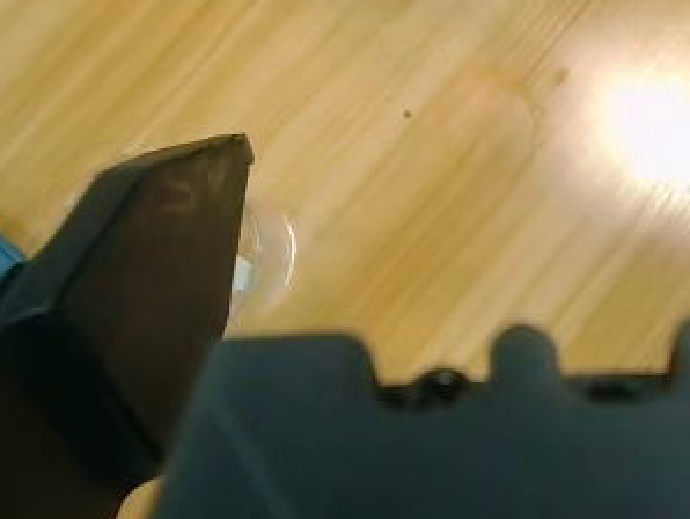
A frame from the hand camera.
Q: What depth does the camera see the spot at pixel (686,235) at?
(A) 1.01 m (B) 0.47 m (C) 0.32 m (D) 0.69 m
A: (C)
Q: Determine the distance from the spot at pixel (77,388) to the spot at pixel (281,161).
(A) 0.15 m (B) 0.26 m (C) 0.05 m (D) 0.09 m
A: (B)
Q: Guess how far the spot at pixel (589,200) is from the lens.
(A) 0.62 m (B) 0.32 m
A: (B)
Q: The spot at pixel (475,135) is how far from the camera?
(A) 1.35 m (B) 0.33 m (C) 0.67 m
A: (B)
Q: Let me know the depth of the spot at pixel (575,75).
(A) 1.43 m (B) 0.32 m (C) 0.87 m (D) 0.53 m
A: (B)
